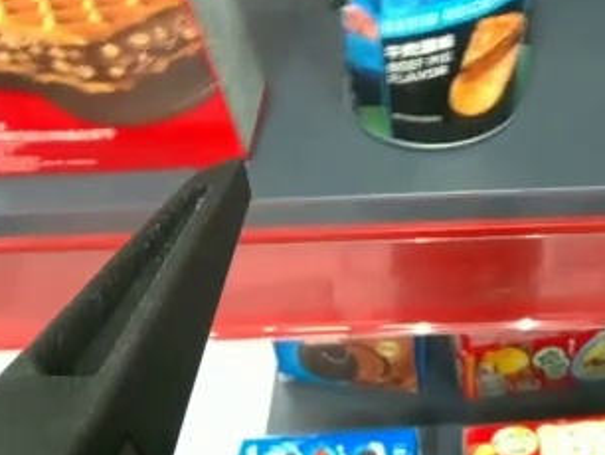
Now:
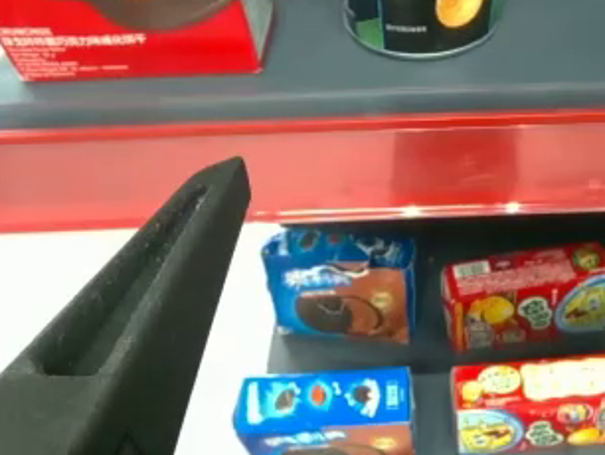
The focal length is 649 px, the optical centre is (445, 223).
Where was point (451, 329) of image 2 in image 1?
[462, 379]
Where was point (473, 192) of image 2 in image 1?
[488, 308]
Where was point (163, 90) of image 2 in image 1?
[135, 190]
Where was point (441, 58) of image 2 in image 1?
[456, 148]
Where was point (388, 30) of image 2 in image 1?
[395, 119]
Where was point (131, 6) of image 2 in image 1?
[95, 101]
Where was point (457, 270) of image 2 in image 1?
hidden
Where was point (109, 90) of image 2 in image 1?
[75, 190]
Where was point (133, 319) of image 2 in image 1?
on the gripper
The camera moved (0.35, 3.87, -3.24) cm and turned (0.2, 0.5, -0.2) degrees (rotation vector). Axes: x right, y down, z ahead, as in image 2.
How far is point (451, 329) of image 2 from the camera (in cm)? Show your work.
Same point in image 1: (462, 379)
Lens distortion: small
With the camera's turn undone = (462, 379) rotated by (-0.2, -0.5, 0.2) degrees = (456, 381)
Shift in y = 381 - 329 = 52 px
Pixels from centre = 381 - 223 = 158 px
Depth = (focal length * move down - pixels from centre * move ahead) / shift = (649 * 3.87 - 158 * (-3.24)) / 52 = (2511.63 - (-511.92)) / 52 = 3023.55 / 52 = 58.1 cm
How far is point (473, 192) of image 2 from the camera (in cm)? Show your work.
Same point in image 1: (488, 308)
Lens distortion: small
With the camera's turn undone = (488, 308) rotated by (-0.2, -0.5, 0.2) degrees = (482, 310)
Shift in y = 310 - 192 = 118 px
Pixels from centre = 310 - 223 = 87 px
Depth = (focal length * move down - pixels from centre * move ahead) / shift = (649 * 3.87 - 87 * (-3.24)) / 118 = (2511.63 - (-281.88)) / 118 = 2793.51 / 118 = 23.7 cm
